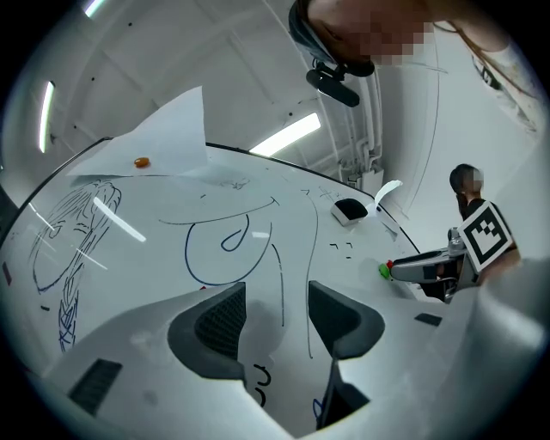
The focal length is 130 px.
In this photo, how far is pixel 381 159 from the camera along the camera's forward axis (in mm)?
2183

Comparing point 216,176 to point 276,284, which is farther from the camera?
point 216,176

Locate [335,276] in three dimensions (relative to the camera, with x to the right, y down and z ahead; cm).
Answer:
(7.9, 7.7, 15.9)

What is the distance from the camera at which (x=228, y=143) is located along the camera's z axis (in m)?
1.94

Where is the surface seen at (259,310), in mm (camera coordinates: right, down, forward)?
(-15, 81, 101)

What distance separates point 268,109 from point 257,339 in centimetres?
237.6

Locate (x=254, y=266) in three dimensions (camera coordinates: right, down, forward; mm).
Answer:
(-23, 50, 131)

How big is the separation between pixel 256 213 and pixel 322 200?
0.633ft

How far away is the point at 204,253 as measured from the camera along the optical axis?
120 mm

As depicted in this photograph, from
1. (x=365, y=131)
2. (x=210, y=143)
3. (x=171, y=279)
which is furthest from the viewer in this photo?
(x=365, y=131)

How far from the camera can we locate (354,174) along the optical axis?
2.34 m

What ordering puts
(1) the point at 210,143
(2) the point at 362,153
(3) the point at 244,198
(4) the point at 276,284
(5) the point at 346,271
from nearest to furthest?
(4) the point at 276,284, (5) the point at 346,271, (3) the point at 244,198, (1) the point at 210,143, (2) the point at 362,153

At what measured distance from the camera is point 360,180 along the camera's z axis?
2313mm

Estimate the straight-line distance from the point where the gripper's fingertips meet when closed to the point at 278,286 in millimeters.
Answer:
22

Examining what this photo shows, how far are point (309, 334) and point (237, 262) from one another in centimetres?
10.1

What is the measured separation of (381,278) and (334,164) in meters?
2.71

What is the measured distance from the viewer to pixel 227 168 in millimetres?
256

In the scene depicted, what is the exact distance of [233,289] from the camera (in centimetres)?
7.8

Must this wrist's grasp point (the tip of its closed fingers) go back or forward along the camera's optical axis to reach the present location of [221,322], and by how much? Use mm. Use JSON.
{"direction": "back", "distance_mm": 54}

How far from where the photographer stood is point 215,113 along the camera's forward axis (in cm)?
153.9

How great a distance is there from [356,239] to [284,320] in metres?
0.22

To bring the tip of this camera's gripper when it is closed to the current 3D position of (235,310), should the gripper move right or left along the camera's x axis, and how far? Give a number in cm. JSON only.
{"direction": "left", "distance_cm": 3.5}

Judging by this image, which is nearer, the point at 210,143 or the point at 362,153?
the point at 210,143

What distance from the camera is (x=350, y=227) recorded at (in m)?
0.27

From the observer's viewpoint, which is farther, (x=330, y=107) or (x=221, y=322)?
(x=330, y=107)

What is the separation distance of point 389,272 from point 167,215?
1.230 feet

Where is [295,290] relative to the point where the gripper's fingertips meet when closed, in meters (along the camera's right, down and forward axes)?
(0.011, 0.022, 0.017)
